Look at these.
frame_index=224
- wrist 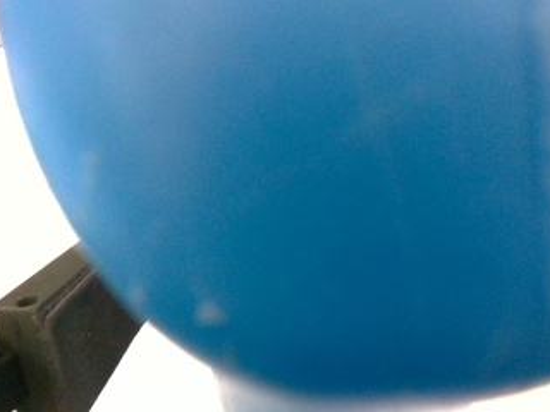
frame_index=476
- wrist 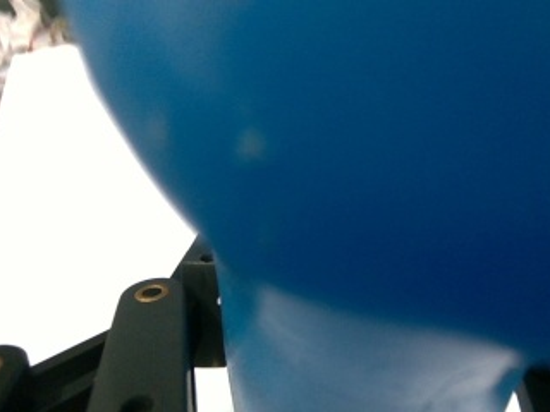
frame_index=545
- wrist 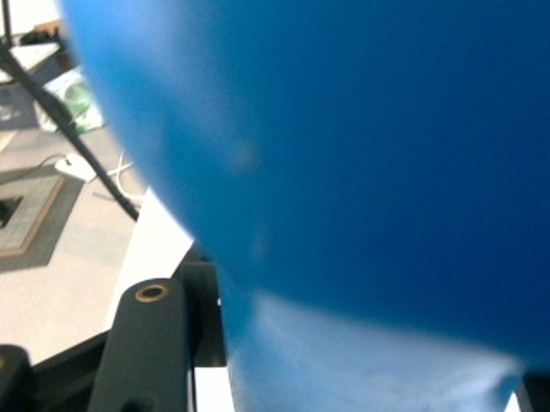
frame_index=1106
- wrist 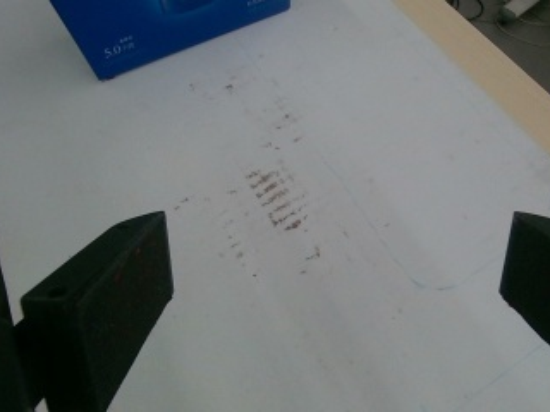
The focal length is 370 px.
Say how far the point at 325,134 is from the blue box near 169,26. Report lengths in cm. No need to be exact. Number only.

21

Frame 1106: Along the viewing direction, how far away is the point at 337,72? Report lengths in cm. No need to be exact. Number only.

42

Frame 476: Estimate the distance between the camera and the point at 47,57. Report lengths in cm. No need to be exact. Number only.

52

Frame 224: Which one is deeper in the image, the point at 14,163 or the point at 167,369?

point at 14,163

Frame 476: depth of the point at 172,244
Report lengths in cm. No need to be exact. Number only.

22

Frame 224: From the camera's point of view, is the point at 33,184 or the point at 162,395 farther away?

point at 33,184

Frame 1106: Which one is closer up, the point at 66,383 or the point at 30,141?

point at 66,383

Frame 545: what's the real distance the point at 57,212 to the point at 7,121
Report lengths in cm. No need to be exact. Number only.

92

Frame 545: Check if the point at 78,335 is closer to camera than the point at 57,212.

yes

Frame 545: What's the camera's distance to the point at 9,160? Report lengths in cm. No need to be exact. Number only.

188

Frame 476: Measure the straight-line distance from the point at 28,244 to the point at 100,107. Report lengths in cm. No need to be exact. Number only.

19

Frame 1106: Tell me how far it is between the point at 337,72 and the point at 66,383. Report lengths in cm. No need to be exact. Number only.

41

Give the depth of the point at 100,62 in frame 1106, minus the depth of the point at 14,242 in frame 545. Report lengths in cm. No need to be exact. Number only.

-103

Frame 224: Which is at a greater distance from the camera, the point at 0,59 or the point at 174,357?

point at 0,59

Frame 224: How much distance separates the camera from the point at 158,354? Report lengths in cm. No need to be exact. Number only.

17

